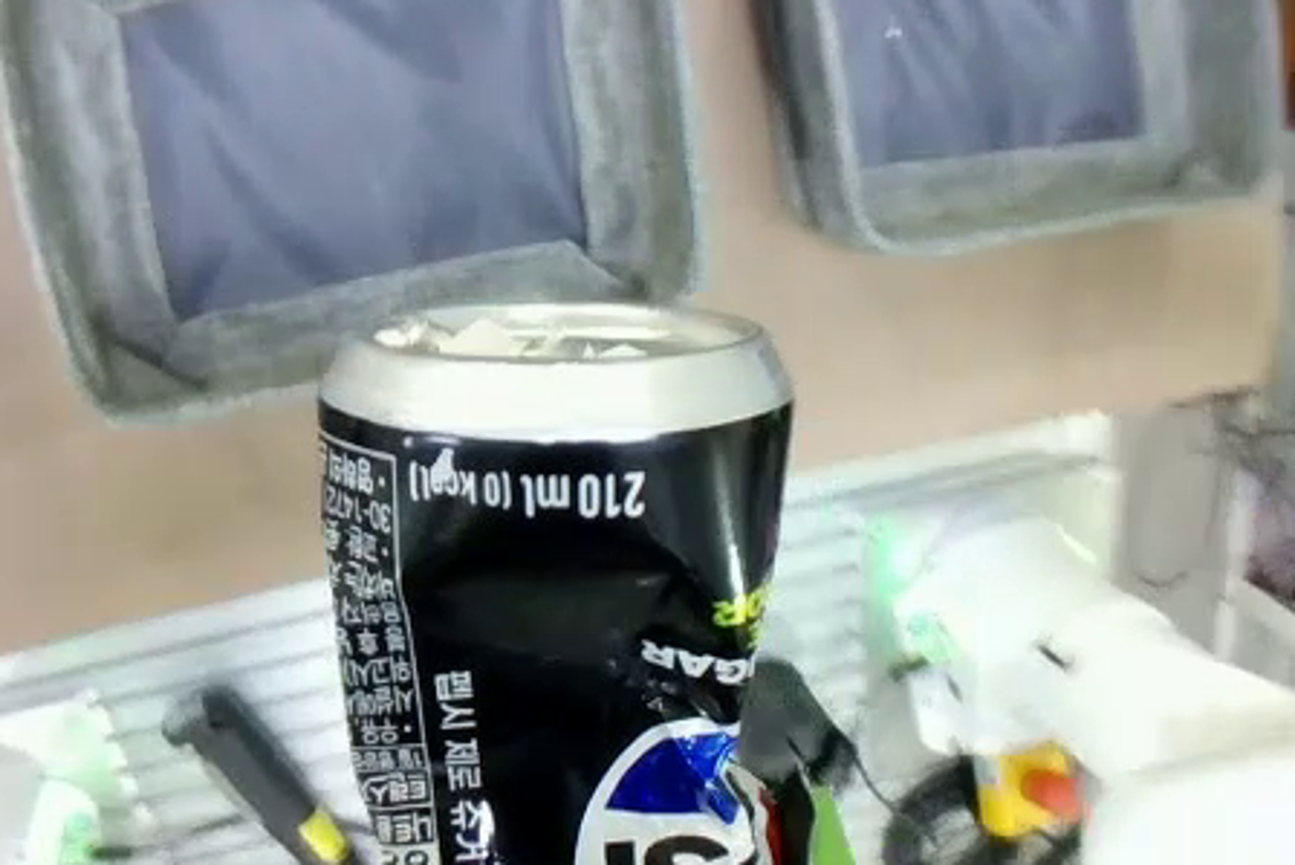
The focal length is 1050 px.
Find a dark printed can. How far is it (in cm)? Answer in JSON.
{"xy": [559, 475], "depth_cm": 10.0}
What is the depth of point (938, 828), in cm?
90.2
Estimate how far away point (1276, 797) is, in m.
0.459
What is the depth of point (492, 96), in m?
0.463
